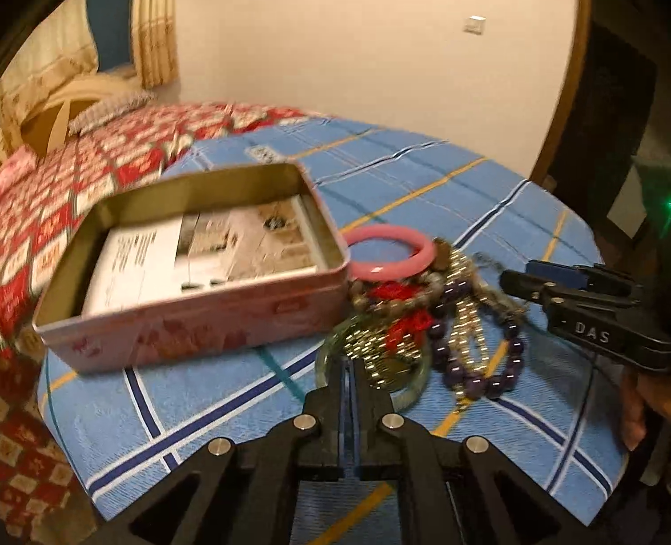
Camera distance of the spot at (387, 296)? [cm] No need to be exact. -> 15 centimeters
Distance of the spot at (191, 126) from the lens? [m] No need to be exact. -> 0.47 meters
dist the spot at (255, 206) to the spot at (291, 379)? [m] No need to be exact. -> 0.17 meters
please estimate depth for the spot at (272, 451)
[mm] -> 62 millimeters
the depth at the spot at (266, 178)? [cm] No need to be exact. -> 23 centimeters
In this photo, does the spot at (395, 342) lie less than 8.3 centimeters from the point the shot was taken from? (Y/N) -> N
